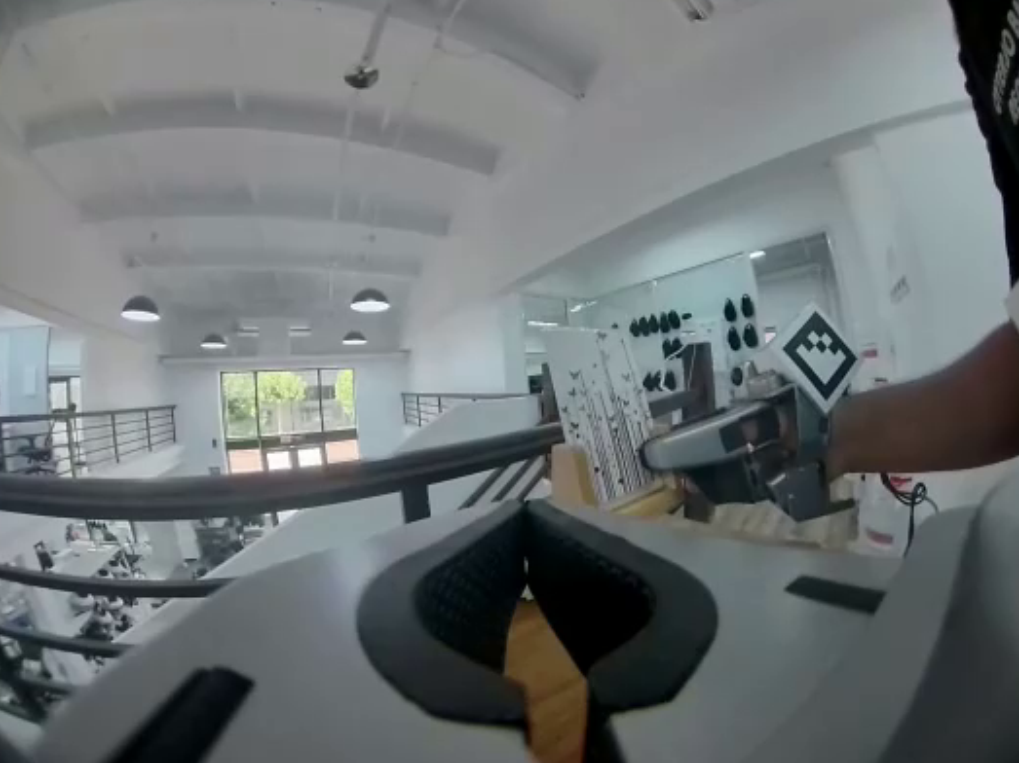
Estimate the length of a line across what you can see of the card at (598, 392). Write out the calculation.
True size: about 12.9 cm
Opposite edges: (583, 329), (626, 499)
Size in the image = sqrt((626 - 583)^2 + (499 - 329)^2) = 175 px
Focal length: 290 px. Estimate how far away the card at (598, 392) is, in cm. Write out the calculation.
Distance from the camera = focal length * true size / size in the image = 290 * 12.9 / 175 = 21.4 cm
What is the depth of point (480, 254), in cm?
368.3
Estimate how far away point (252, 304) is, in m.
4.781
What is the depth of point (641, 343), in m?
3.997
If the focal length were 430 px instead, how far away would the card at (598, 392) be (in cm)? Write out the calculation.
Distance from the camera = focal length * true size / size in the image = 430 * 12.9 / 175 = 31.7 cm
